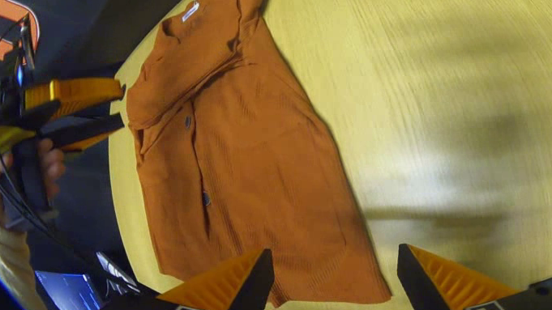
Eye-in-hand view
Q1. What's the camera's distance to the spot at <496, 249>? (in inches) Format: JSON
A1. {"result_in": 5.7}

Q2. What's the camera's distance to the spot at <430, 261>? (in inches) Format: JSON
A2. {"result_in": 4.2}

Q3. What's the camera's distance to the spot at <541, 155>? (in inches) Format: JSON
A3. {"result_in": 4.9}

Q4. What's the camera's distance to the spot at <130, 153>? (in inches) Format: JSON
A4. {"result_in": 23.7}

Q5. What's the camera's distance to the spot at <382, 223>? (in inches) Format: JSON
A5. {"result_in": 8.5}

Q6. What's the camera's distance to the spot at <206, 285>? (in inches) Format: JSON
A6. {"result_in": 4.2}

